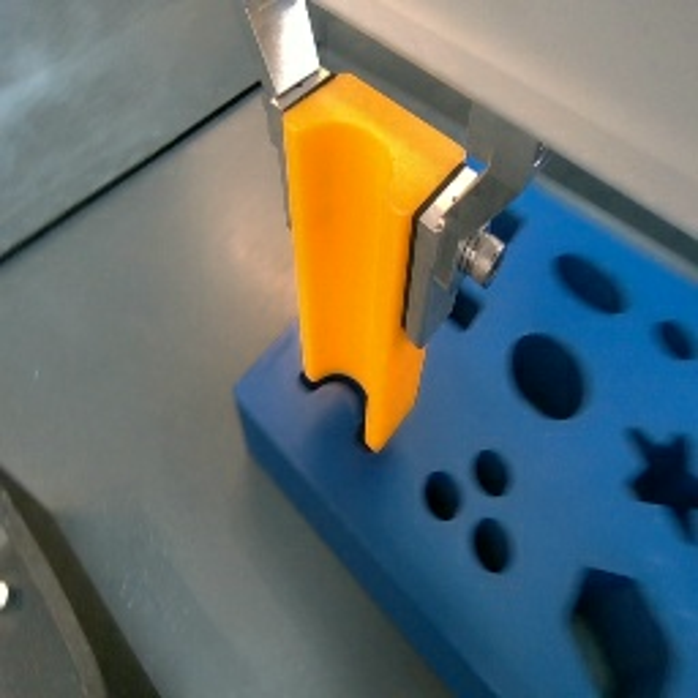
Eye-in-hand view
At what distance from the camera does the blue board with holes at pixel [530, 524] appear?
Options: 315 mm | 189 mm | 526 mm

189 mm

